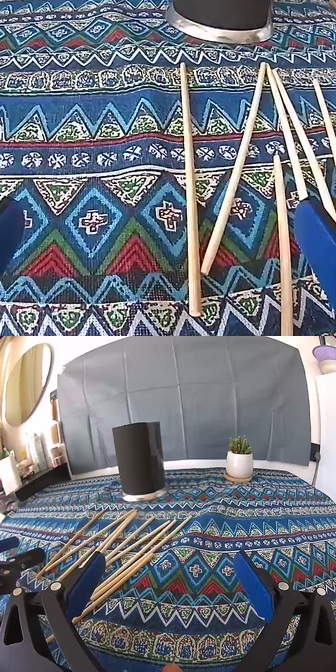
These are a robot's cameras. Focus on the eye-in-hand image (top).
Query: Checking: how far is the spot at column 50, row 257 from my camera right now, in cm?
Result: 14.5 cm
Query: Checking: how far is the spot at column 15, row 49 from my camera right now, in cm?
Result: 26.7 cm
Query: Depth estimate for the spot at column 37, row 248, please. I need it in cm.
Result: 14.7 cm
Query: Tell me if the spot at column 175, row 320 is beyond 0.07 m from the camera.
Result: Yep
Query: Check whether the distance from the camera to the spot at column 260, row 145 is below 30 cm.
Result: Yep
